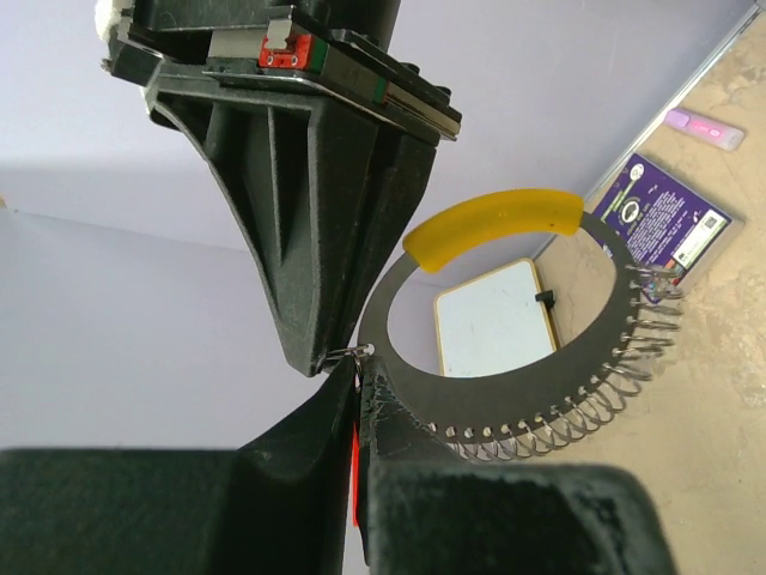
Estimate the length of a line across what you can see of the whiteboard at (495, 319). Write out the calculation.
True span ≈ 20.7 cm
Edges: (439, 336), (545, 306)
Span in the image = √((545 − 439)² + (336 − 306)²) = 110 px
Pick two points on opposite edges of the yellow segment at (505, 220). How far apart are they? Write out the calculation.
True span ≈ 6.1 cm
Edges: (405, 249), (582, 199)
Span in the image = √((582 − 405)² + (249 − 199)²) = 184 px
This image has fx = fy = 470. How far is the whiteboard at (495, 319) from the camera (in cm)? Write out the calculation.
Depth = focal length × true span ÷ span in the image = 470 × 20.7 ÷ 110 = 88.4 cm
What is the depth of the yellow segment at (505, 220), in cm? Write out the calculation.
Depth = focal length × true span ÷ span in the image = 470 × 6.1 ÷ 184 = 15.6 cm
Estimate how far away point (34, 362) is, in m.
0.663
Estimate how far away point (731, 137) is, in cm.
52.8
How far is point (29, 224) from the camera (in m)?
0.785
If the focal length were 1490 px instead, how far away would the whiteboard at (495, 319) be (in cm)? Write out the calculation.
Depth = focal length × true span ÷ span in the image = 1490 × 20.7 ÷ 110 = 280.4 cm
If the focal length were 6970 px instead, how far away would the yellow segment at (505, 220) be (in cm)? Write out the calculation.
Depth = focal length × true span ÷ span in the image = 6970 × 6.1 ÷ 184 = 231.1 cm
